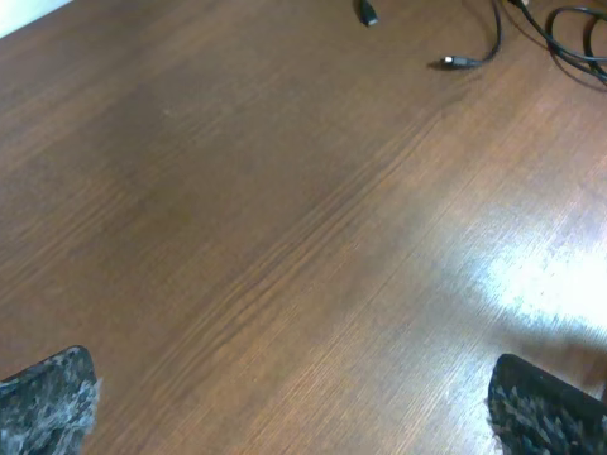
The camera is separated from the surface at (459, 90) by 20.7 inches.
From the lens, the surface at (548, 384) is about 3.0 inches away.
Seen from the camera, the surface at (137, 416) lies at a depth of 13.0 inches.
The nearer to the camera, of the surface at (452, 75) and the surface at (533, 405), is the surface at (533, 405).
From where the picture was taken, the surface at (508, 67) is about 22.0 inches away.
